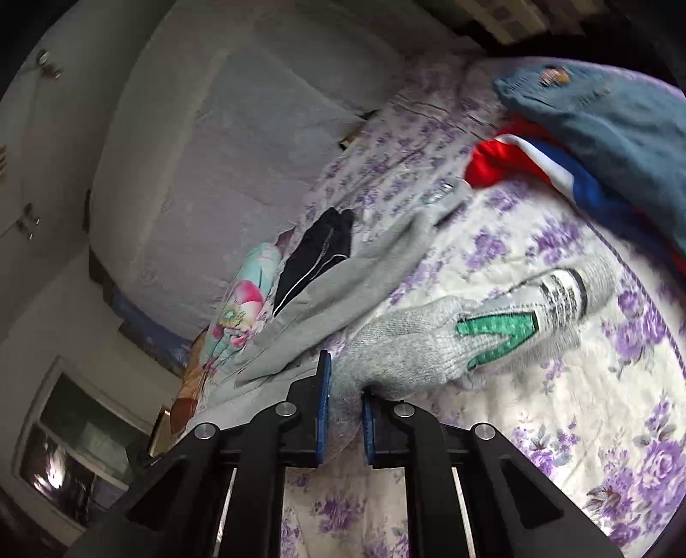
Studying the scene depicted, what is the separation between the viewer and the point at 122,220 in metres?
0.92

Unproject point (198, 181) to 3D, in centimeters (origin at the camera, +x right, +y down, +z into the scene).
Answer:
(-57.1, -43.3, 85.1)

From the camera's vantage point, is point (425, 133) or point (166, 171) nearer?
point (425, 133)

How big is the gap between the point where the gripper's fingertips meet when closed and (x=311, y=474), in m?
0.18

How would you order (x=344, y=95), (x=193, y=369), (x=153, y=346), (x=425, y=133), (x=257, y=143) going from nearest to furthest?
1. (x=425, y=133)
2. (x=344, y=95)
3. (x=257, y=143)
4. (x=193, y=369)
5. (x=153, y=346)

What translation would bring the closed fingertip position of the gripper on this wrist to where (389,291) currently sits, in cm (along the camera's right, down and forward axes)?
(5.3, -3.8, 18.6)

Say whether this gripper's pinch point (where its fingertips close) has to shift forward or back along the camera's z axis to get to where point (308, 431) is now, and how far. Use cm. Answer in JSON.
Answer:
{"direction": "back", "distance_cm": 6.0}

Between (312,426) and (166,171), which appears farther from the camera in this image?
(166,171)

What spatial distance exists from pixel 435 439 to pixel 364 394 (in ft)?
0.11

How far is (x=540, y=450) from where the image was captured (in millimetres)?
93

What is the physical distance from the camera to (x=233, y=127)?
0.71 meters

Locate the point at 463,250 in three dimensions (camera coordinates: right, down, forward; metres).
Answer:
(0.117, -0.042, 0.241)

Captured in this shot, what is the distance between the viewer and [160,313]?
49.36 inches

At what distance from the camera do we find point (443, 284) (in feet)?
0.78

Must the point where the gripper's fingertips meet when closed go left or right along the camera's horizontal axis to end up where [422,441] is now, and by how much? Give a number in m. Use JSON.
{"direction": "right", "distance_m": 0.020}

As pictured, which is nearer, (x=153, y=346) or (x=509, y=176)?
(x=509, y=176)

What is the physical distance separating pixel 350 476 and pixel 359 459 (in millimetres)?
19

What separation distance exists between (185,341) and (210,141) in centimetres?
128.5

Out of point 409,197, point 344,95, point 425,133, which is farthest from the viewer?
point 344,95

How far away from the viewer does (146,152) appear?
2.444ft

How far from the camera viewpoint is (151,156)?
76.3cm

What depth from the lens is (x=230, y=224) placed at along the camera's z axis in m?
0.97

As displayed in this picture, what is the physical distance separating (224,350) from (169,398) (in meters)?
1.39

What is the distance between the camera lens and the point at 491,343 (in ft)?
0.29

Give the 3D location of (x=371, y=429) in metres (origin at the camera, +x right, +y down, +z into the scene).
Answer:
(0.008, 0.041, 0.071)

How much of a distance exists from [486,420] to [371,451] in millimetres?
112

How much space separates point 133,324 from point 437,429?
7.439ft
